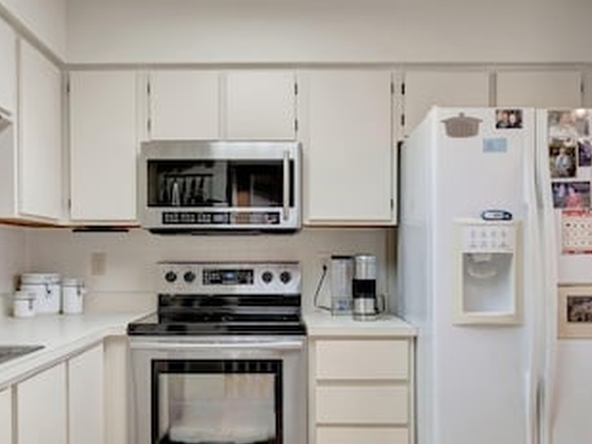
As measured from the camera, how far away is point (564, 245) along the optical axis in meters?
2.19

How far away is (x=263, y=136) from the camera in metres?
2.87

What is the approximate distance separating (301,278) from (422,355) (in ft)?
2.86

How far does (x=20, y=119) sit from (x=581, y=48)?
8.35 feet

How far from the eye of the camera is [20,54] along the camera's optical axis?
2.39 m

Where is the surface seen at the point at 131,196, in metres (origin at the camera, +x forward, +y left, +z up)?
(2.84, 0.79, 0.12)

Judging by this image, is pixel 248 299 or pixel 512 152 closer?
pixel 512 152

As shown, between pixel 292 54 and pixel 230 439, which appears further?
pixel 292 54

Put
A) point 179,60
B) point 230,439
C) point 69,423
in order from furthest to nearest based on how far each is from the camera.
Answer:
point 179,60
point 230,439
point 69,423

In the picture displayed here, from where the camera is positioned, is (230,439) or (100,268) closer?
(230,439)

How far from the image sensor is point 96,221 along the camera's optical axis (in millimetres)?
2838

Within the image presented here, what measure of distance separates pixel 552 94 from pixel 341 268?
131 centimetres

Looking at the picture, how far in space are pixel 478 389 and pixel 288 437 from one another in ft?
2.63

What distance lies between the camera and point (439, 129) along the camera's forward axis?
2.23 meters

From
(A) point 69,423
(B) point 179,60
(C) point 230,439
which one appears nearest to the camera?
(A) point 69,423

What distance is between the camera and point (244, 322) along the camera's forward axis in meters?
2.70

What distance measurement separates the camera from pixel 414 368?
2471mm

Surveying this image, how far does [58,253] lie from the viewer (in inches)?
122

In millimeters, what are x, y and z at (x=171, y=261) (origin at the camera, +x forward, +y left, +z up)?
(3072, 653, -212)

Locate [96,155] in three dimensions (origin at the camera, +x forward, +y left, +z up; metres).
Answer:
(2.84, 0.95, 0.31)

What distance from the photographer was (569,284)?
2176 mm

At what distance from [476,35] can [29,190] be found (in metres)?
2.14

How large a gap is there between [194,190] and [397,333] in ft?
3.68
